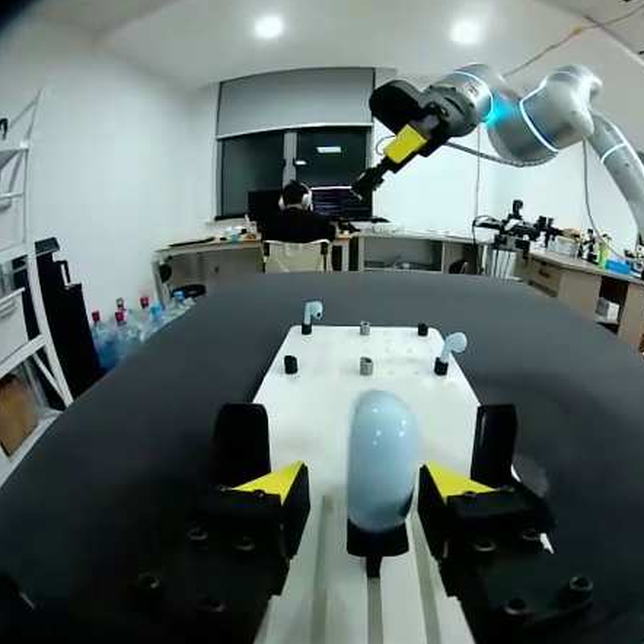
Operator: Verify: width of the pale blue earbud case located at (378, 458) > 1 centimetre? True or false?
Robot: True.
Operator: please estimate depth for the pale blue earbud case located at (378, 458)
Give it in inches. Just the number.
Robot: 3.6
